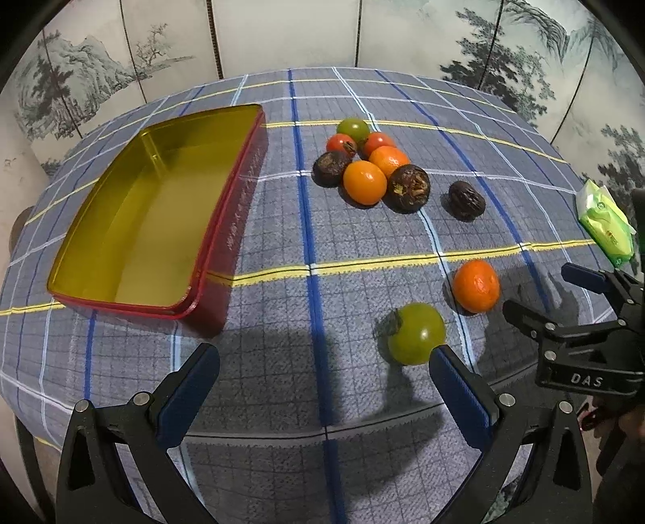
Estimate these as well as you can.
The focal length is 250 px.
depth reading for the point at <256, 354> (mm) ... 145
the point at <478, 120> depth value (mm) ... 340
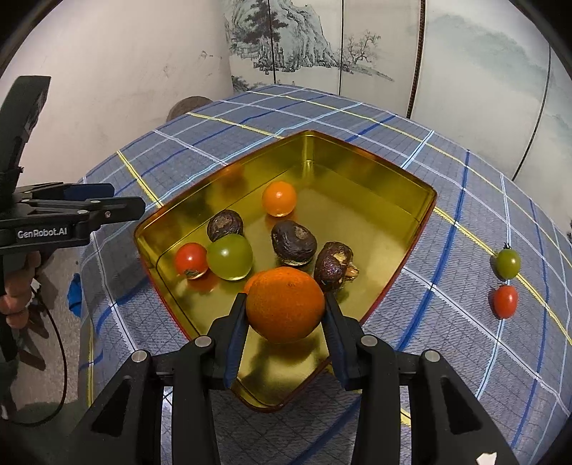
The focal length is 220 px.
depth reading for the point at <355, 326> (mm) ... 85
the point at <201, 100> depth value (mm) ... 1356
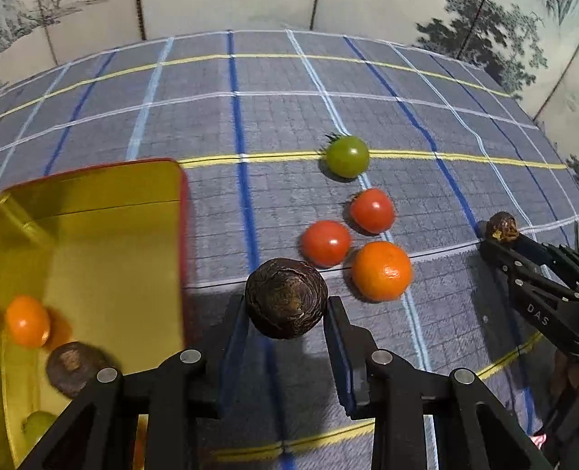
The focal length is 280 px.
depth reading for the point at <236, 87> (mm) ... 291
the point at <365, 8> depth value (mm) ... 597
